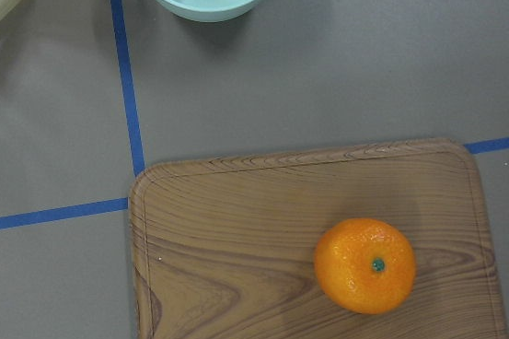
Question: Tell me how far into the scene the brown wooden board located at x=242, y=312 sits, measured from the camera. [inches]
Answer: Approximately 13.4 inches.

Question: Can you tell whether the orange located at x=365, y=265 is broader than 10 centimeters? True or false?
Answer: False.

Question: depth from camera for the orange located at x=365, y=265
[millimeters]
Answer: Approximately 302 millimeters.

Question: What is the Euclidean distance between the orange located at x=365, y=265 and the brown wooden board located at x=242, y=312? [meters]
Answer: Approximately 0.103 meters.

